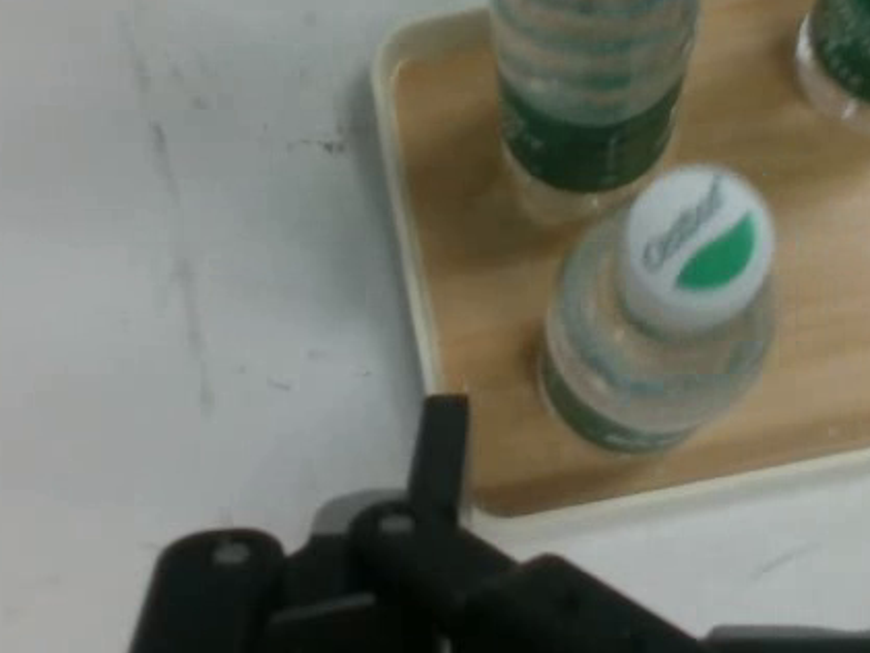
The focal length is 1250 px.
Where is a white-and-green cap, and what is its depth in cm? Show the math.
Location: (699, 230)
Edges: (697, 166), (697, 331)
Size in pixels = 331 - 166 = 165 px
Real size ≈ 4.0 cm
Distance = focal length * real size / size in pixels = 1250 * 4.0 / 165 = 30.3 cm
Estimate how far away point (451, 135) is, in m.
0.463
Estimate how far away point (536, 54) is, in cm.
34.1
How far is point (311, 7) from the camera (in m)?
0.483
